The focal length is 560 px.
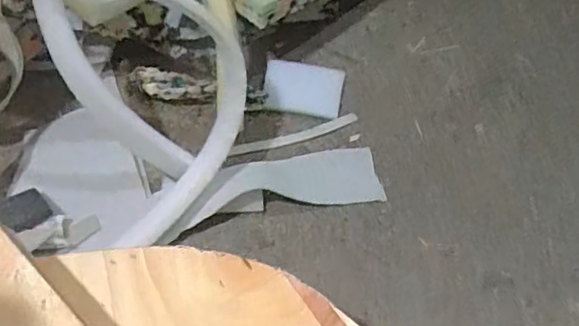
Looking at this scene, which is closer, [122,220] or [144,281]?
[144,281]

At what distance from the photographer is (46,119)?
65.4 cm

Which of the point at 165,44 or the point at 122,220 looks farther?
the point at 165,44

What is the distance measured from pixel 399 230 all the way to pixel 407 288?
63mm

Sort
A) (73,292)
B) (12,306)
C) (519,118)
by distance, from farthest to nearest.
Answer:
(519,118)
(73,292)
(12,306)

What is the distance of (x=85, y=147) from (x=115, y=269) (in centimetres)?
26.2

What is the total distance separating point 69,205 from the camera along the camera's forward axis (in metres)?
0.581

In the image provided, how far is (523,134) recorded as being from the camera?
0.637 m

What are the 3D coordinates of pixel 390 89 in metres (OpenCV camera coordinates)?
(0.120, -0.088, 0.666)

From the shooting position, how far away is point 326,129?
0.627 m

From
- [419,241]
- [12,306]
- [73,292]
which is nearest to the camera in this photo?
[12,306]

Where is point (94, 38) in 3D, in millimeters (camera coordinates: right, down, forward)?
(-229, -146, 656)

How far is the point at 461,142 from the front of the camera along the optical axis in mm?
633

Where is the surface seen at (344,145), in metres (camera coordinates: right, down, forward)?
(0.061, -0.020, 0.621)

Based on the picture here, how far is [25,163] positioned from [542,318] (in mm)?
551

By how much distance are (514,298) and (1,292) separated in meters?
0.432

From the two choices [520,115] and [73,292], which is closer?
[73,292]

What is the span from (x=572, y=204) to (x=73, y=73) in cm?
52.1

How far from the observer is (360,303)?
52.2 cm

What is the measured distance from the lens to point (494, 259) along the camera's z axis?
0.545 metres

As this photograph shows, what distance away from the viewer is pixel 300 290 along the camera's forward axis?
1.210ft

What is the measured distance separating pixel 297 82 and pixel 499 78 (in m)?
0.249

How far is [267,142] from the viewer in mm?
620
